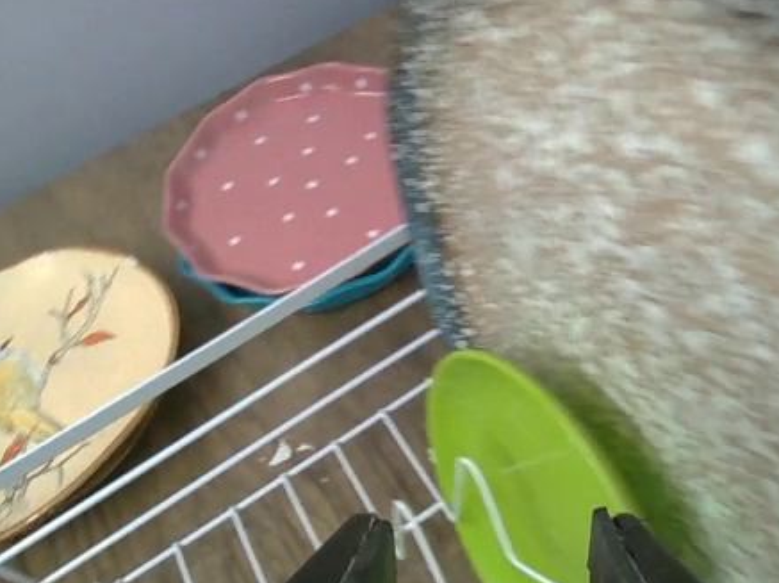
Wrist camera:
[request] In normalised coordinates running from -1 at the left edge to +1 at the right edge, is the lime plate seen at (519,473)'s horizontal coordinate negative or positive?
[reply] positive
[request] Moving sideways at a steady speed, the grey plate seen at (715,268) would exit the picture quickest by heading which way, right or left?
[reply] right
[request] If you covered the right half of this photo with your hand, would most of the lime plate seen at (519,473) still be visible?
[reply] no
